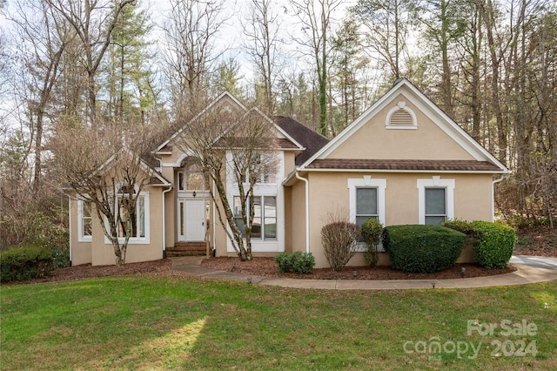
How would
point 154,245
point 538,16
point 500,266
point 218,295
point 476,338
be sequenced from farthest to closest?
point 538,16, point 154,245, point 500,266, point 218,295, point 476,338

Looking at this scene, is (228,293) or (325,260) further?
(325,260)

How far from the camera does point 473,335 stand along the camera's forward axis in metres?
5.65

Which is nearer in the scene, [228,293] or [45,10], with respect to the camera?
[228,293]

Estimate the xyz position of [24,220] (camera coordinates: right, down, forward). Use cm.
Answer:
(-1057, 147, 1417)

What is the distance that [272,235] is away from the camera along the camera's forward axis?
14422 mm

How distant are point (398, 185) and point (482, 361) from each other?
691 cm

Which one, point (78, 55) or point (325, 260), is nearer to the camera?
point (325, 260)

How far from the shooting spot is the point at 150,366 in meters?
4.78

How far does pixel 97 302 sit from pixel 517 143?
21.3 metres

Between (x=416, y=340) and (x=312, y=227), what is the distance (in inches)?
223

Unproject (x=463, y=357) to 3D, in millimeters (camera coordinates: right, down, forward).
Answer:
(2703, 2512, 4973)

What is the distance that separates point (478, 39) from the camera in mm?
21359

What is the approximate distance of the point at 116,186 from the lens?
13586mm

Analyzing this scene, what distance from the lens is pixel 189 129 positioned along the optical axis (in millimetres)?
10961

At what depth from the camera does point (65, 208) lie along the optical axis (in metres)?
18.3

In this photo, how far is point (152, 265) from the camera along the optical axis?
12648 millimetres

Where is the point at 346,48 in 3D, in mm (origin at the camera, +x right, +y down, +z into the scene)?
(5258, -10550, 26188)

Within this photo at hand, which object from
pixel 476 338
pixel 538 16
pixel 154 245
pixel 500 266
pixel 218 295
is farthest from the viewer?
pixel 538 16

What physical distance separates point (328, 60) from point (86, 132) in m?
19.7

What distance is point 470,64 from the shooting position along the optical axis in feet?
68.5

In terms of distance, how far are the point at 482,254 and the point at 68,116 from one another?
66.0 ft

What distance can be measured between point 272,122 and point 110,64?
18517 mm
